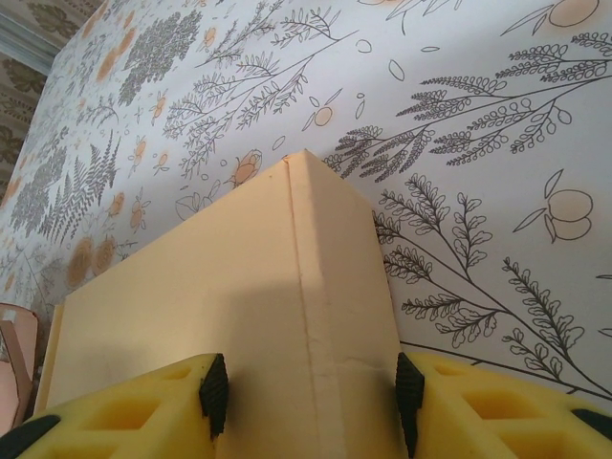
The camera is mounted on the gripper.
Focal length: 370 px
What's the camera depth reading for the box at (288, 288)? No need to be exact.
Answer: approximately 4 inches
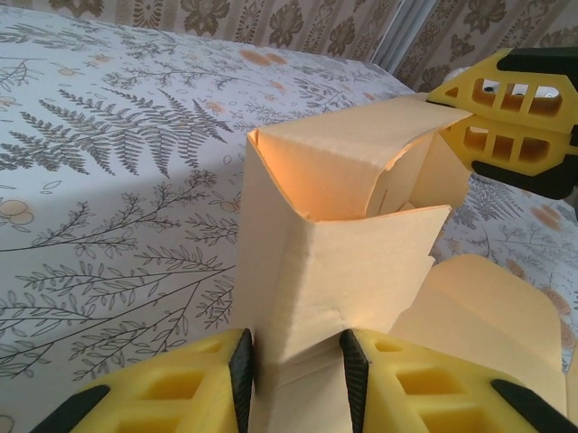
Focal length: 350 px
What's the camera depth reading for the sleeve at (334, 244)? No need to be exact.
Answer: approximately 3 inches
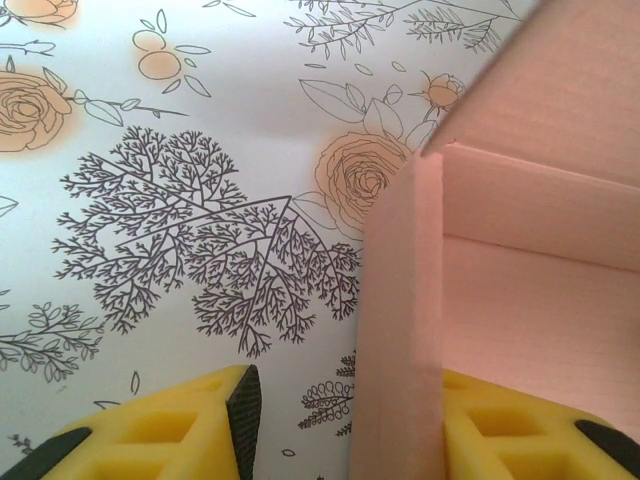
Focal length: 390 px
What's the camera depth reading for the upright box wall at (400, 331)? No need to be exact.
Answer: approximately 3 inches
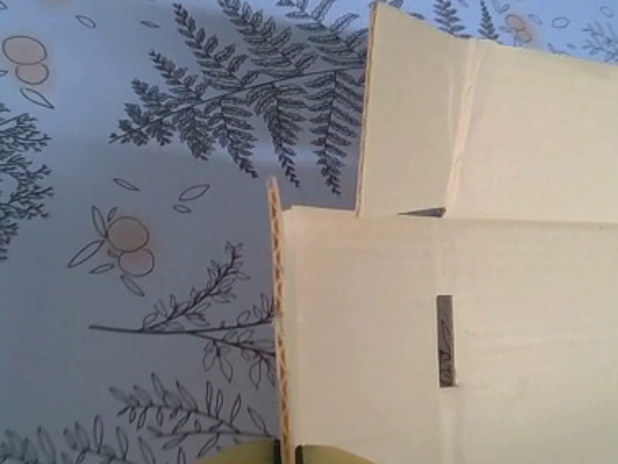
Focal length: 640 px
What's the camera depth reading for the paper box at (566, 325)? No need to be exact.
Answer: approximately 6 inches
